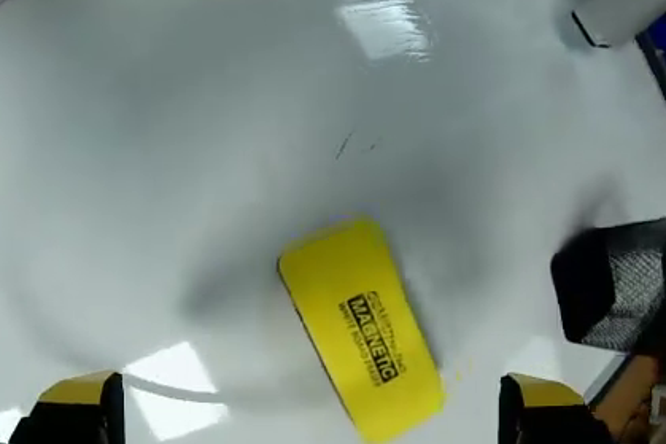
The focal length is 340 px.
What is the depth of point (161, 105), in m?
0.171
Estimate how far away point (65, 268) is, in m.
0.156
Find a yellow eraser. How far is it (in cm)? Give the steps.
Position in the image: (340, 276)
Edges: (318, 353), (410, 310)
Span in the image = sqrt((410 - 318)^2 + (353 - 310)^2) = 102 px
Actual span: about 4.7 cm
Distance from the camera = focal length * actual span / span in the image = 340 * 4.7 / 102 = 15.7 cm
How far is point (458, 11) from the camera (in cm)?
20.3
